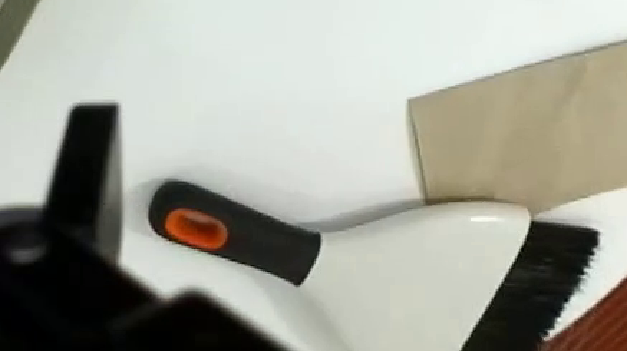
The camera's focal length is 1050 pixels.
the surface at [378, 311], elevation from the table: 0.7 inches
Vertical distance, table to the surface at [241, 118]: 0.0 inches
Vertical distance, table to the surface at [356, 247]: 0.7 inches
